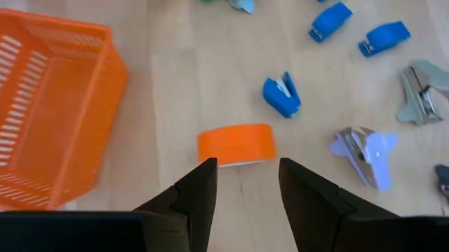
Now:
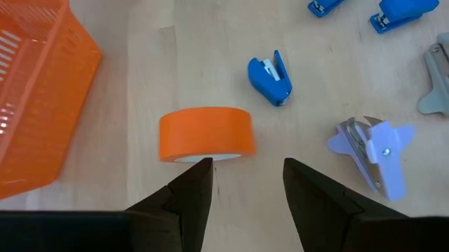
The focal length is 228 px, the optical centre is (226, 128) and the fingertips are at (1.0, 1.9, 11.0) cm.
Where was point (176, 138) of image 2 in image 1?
[215, 152]
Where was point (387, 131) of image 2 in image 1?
[378, 139]
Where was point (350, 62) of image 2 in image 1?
[344, 80]
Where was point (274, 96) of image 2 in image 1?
[286, 110]
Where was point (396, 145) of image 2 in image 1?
[385, 149]
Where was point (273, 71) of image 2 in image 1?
[284, 89]
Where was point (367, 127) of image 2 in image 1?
[363, 136]
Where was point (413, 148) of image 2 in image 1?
[394, 149]
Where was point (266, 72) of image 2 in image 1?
[279, 90]
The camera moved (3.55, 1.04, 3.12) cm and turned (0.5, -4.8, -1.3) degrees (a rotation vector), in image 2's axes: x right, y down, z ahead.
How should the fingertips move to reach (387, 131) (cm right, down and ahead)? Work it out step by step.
Same point in image 1: (378, 139)
Lens distortion: small
With the camera's turn undone = (378, 139) rotated by (-0.5, 4.8, 1.3) degrees = (407, 146)
Parallax in x = 407 - 387 = 20 px
Pixels from centre = 407 - 226 = 181 px
Depth = (focal length × move right - pixels from centre × move ahead) / parallax = (228 × 3.55 - 181 × 3.12) / 20 = (809.4 - 564.72) / 20 = 244.68 / 20 = 12.2 cm
Right of the camera = (x - centre x) × depth / focal length = (387 - 226) × 12.2 / 228 = 8.6 cm
Down from the camera = (y - centre y) × depth / focal length = (131 - 128) × 12.2 / 228 = 0.2 cm
Offset = (right, down, depth) - fingertips = (8.6, 0.2, 12.2) - (1.0, 1.9, 11.0) = (7.6, -1.7, 1.2) cm
Between the fingers? no
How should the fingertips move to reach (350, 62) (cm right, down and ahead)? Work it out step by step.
Same point in image 1: (344, 80)
Lens distortion: small
With the camera's turn undone = (344, 80) rotated by (-0.5, 4.8, 1.3) degrees = (370, 83)
Parallax in y = 83 - 62 = 21 px
Pixels from centre = 83 - 128 = -45 px
Depth = (focal length × move down - pixels from centre × move ahead) / parallax = (228 × 1.04 - (-45) × 3.12) / 21 = (237.12 - (-140.4)) / 21 = 377.52 / 21 = 18.0 cm
Right of the camera = (x - centre x) × depth / focal length = (350 - 226) × 18.0 / 228 = 9.8 cm
Down from the camera = (y - centre y) × depth / focal length = (62 - 128) × 18.0 / 228 = -5.2 cm
Offset = (right, down, depth) - fingertips = (9.8, -5.2, 18.0) - (1.0, 1.9, 11.0) = (8.8, -7.1, 7.0) cm
Between the fingers? no
